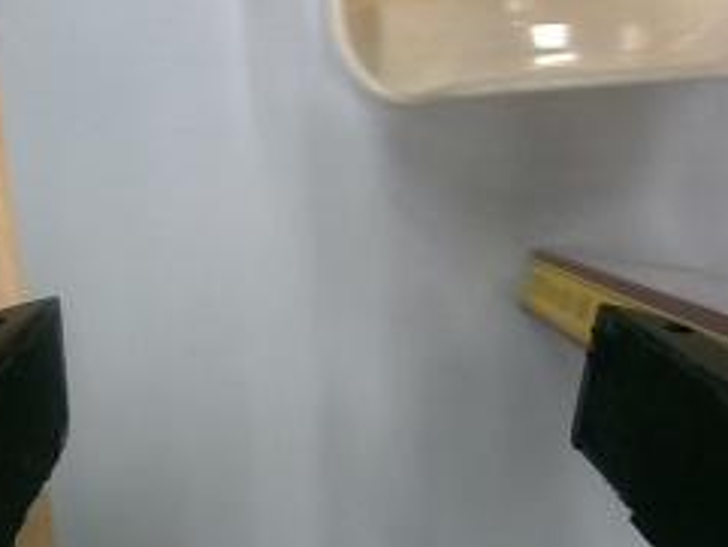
Q: I want to know how far the spot at 376,376 is from the camera. Roughly is fine.
A: 25 centimeters
Q: Is the spot at 663,16 more than 20 centimeters from where the picture was taken?
A: yes
Q: Estimate depth: the spot at 360,297. Roughly is fine.
A: 24 centimeters
Q: What's the length of the vector from the spot at 360,297 to the spot at 376,376? Roughly is fine.
A: 3 centimeters
Q: For this image, determine the depth of the spot at 593,506. Roughly is fine.
A: 27 centimeters
Q: how far away is the spot at 46,134 from the camera in this shot
Roughly is fine.
A: 22 centimeters
Q: which is nearer, the spot at 521,509 or the spot at 64,46
A: the spot at 64,46
